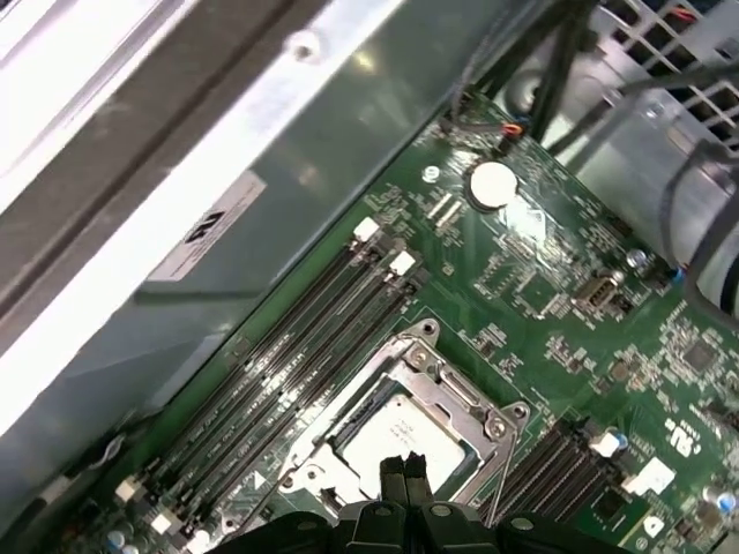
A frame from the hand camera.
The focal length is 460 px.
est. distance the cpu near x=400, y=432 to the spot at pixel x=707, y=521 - 14.7 centimeters
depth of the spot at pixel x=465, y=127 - 19.3 centimeters
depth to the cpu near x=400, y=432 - 19.8 centimeters
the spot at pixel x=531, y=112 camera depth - 21.9 centimeters
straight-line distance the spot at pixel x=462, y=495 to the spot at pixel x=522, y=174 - 14.8 centimeters
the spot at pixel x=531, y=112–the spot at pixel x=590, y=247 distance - 7.1 centimeters
